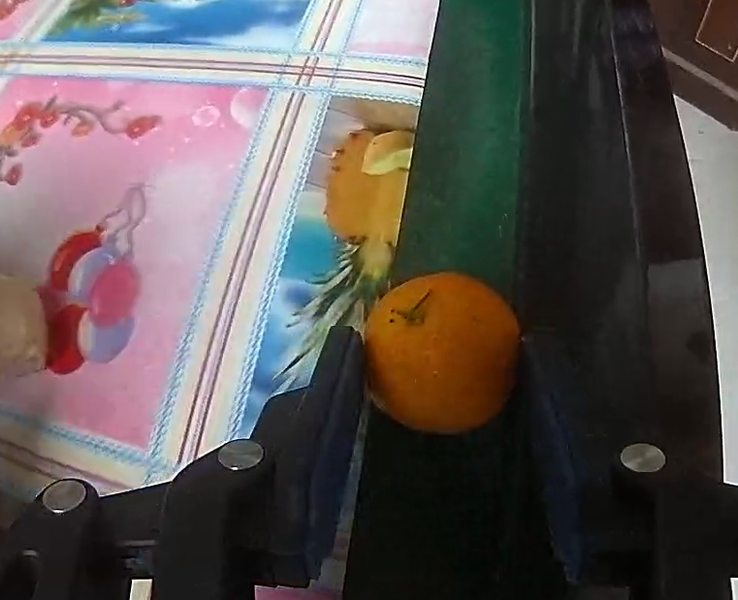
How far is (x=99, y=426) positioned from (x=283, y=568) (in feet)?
0.29

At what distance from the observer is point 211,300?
0.515 ft

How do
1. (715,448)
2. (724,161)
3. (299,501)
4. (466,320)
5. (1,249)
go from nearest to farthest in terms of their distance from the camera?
(299,501), (466,320), (715,448), (1,249), (724,161)

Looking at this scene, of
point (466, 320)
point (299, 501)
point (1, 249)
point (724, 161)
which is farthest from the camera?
point (724, 161)

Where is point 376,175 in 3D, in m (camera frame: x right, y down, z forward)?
(0.002, -0.036, 0.173)

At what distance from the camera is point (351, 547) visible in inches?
5.00

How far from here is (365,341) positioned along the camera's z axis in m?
0.12

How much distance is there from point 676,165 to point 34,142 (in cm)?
22.6

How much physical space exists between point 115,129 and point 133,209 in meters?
0.04

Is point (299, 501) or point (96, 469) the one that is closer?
point (299, 501)

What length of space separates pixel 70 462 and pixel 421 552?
8.9 cm

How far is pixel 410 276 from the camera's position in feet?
0.52

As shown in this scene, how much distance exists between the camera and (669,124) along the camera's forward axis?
18.6 cm

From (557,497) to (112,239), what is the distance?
141mm

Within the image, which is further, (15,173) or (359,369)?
(15,173)

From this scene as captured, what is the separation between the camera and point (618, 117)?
0.18 m

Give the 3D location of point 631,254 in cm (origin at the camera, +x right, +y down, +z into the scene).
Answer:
(7.4, -1.1, 15.7)

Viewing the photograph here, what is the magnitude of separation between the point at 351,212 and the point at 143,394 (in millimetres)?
76

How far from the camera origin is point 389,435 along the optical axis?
0.455 ft

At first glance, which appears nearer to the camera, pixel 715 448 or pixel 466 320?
pixel 466 320

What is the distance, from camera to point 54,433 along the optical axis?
0.460 ft

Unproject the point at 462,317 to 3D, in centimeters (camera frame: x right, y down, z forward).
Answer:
(1.8, 0.3, 11.3)

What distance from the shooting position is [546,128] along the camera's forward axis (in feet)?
0.57
